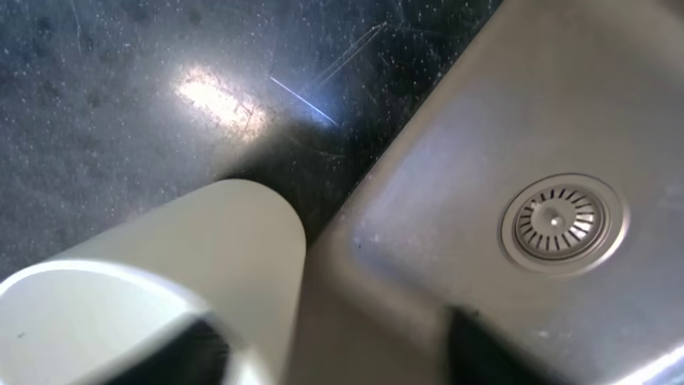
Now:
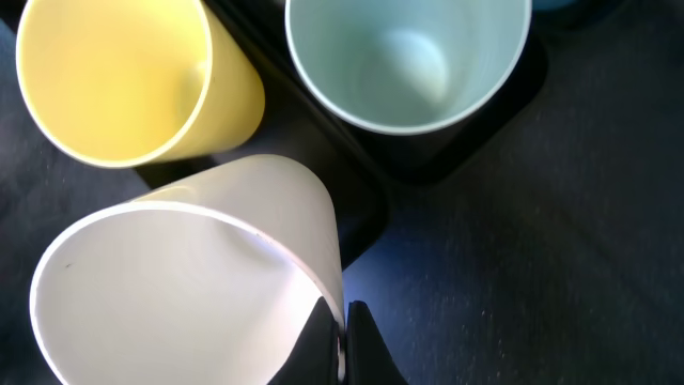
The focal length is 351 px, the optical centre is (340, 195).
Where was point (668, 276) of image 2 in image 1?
out of view
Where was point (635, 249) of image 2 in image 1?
out of view
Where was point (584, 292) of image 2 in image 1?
out of view
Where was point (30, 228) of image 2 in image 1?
out of view
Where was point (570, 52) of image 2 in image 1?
out of view
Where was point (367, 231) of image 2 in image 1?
out of view
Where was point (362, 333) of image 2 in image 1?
on the gripper
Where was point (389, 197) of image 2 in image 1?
out of view
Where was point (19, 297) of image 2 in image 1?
out of view
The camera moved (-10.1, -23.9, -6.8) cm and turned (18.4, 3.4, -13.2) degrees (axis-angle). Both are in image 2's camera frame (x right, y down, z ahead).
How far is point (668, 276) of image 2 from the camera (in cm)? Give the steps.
Same point in image 1: out of view, so can't triangulate
Depth by eye ≈ 18.6 cm
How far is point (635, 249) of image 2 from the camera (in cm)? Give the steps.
Same point in image 1: out of view, so can't triangulate
Depth by eye ≈ 18.7 cm
